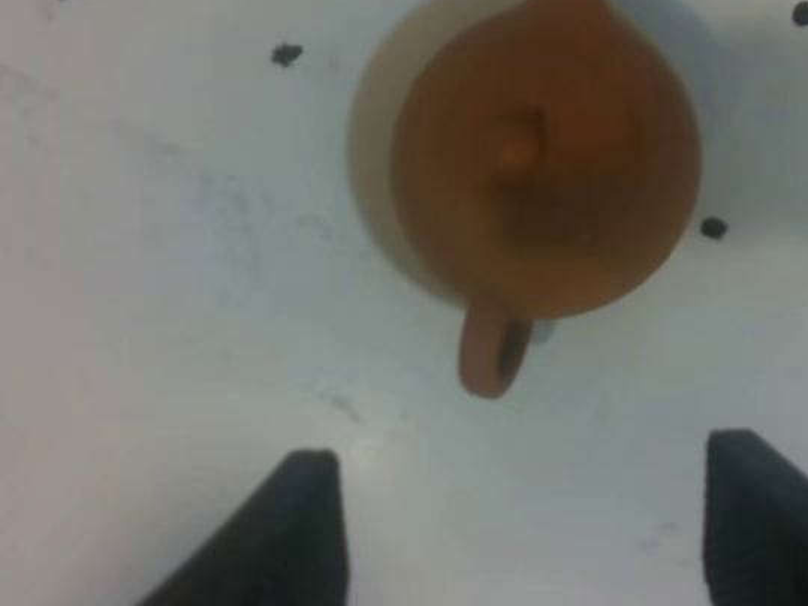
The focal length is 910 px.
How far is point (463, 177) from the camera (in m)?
0.233
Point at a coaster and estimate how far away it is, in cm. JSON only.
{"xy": [376, 142], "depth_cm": 30.4}
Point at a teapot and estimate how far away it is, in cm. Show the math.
Position in the image: (546, 163)
Edges: (420, 255), (666, 64)
Span in pixels = sqrt((666 - 420)**2 + (255 - 64)**2) = 311 px
True span ~ 8.3 cm
Depth = focal length * true span / span in pixels = 910 * 8.3 / 311 = 24.3 cm
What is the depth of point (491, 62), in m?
0.234
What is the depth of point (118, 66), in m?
0.314
